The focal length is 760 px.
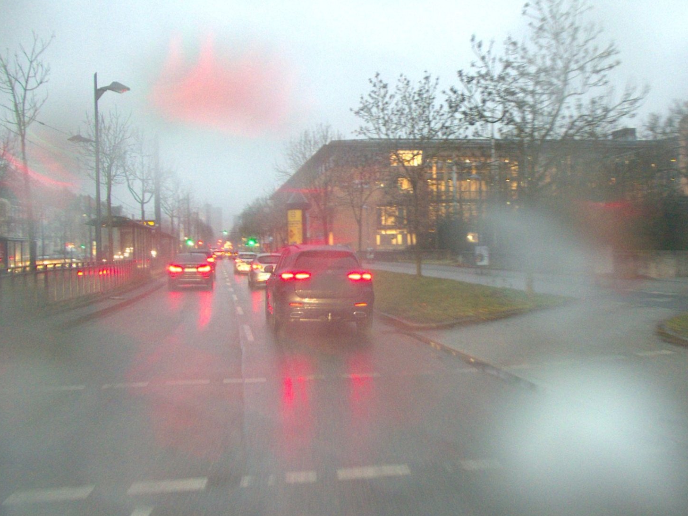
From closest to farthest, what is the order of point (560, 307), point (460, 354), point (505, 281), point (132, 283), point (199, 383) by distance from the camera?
point (199, 383) < point (460, 354) < point (560, 307) < point (505, 281) < point (132, 283)

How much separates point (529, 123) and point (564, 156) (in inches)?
72.9

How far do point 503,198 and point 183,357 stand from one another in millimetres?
38658

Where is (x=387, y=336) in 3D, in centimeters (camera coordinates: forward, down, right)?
(1344, 133, 78)

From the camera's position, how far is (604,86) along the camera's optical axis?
19825 millimetres

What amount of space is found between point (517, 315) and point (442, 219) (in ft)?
154

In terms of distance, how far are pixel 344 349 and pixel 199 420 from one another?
6.34 meters

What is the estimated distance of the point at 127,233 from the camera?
104 feet

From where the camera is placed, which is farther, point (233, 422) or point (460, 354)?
point (460, 354)

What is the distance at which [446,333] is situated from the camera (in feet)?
46.9

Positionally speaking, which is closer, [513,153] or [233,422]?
[233,422]

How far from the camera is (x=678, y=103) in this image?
27712mm

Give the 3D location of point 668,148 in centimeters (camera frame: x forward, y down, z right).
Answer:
(3238, -455, 1418)

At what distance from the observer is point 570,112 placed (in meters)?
21.6

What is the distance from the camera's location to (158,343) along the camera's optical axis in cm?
1348

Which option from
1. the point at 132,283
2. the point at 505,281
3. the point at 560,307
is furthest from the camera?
the point at 132,283

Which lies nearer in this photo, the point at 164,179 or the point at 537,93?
the point at 537,93

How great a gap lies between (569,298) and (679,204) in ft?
50.1

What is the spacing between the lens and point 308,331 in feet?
44.0

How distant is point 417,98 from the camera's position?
105 feet

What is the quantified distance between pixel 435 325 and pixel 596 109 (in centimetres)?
817

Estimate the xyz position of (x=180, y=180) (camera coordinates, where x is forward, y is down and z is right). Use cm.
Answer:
(4251, -407, -897)

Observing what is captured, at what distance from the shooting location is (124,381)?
9.59 meters
